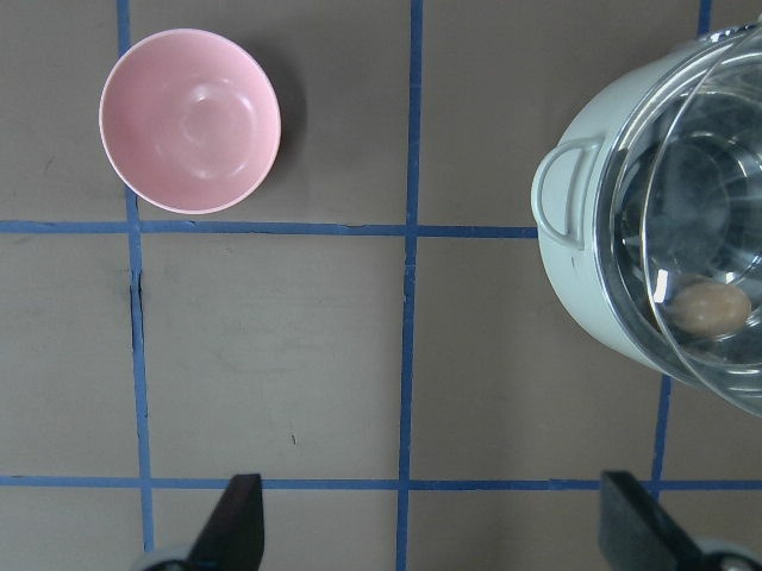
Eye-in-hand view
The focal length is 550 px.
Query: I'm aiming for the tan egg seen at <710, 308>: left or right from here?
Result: right
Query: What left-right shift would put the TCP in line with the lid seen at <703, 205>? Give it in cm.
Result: right by 24.7 cm
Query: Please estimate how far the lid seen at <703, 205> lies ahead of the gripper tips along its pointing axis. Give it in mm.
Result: 298 mm
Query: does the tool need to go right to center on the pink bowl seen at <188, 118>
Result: no
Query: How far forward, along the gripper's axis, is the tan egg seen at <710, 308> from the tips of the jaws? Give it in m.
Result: 0.265 m
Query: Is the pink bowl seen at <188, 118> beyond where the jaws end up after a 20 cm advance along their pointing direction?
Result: yes
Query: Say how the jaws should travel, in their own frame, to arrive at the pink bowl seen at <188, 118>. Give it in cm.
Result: left by 17.5 cm, up by 16.5 cm, forward by 31.4 cm
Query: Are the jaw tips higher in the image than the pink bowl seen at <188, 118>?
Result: no
